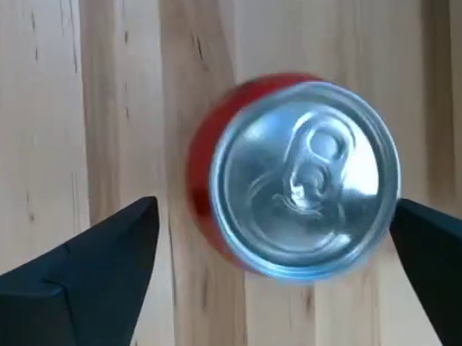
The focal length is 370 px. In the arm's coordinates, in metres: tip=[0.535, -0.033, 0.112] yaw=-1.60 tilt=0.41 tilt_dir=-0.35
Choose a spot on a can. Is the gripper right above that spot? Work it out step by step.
Can: at (295, 171)
Where the gripper would land: (284, 212)
Error right in the picture ~ 0.001 m
Error up in the picture ~ 0.013 m
Picture right, in the arm's axes = (cos(yaw), sin(yaw)) = (cos(-1.60), sin(-1.60)) = (-0.029, -1.000)
Picture up, in the arm's axes = (-sin(yaw), cos(yaw)) = (1.000, -0.029)
Move = error right * picture right + error up * picture up = 0.001 * (-0.029, -1.000) + 0.013 * (1.000, -0.029) = (0.013, -0.001) m
New position = tip + move = (0.535, -0.033) + (0.013, -0.001) = (0.548, -0.034) m
Distance to move = sqrt(0.013**2 + (-0.001)**2) = 0.013 m
Lined up (within 0.02 m)? 0.013 < 0.02, so yes
